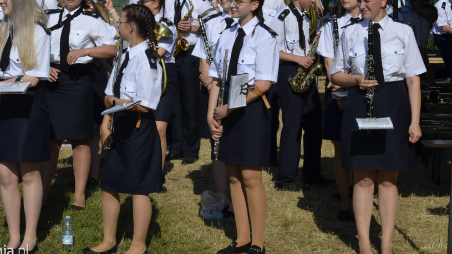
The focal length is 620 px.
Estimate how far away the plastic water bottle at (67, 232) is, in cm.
507.4
